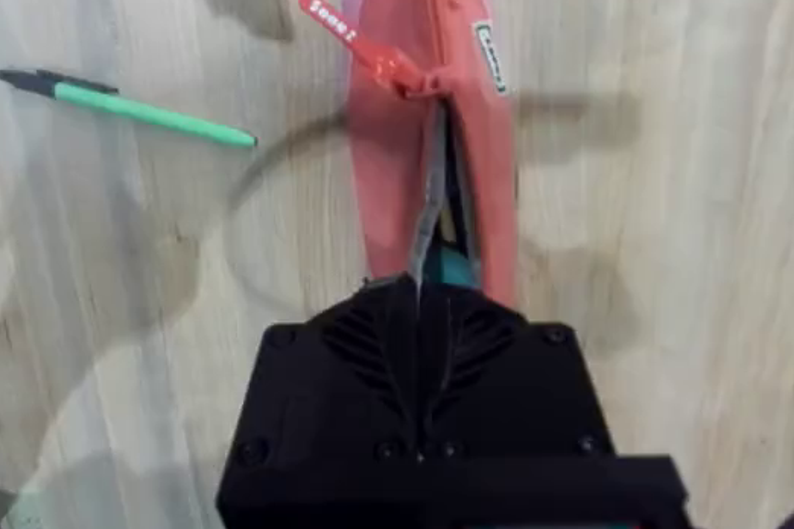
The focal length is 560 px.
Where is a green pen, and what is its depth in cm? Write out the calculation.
Position in the image: (88, 95)
Opposite edges: (0, 70), (254, 137)
Span in pixels = √((254 − 0)² + (137 − 70)²) = 263 px
Actual span ≈ 14.7 cm
Depth = focal length × actual span ÷ span in pixels = 560 × 14.7 ÷ 263 = 31.3 cm
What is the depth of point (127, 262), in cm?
35.5
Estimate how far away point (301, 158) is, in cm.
33.4
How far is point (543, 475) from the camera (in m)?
0.104
